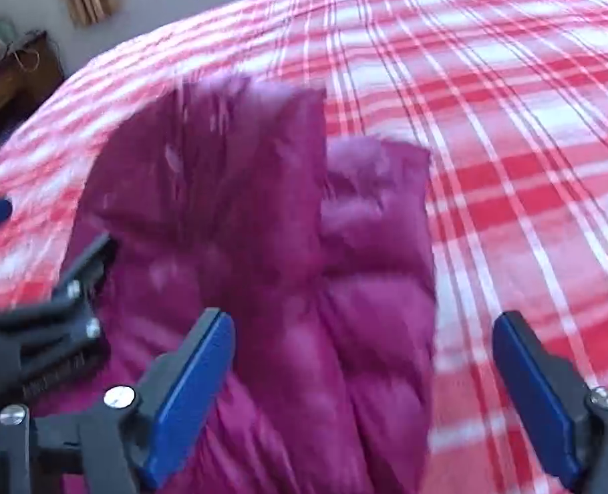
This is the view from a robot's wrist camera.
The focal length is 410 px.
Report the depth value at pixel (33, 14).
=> ~1.845 meters
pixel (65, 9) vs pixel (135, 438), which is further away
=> pixel (65, 9)
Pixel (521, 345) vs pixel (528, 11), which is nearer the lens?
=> pixel (521, 345)
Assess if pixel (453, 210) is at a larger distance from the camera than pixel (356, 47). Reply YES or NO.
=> NO
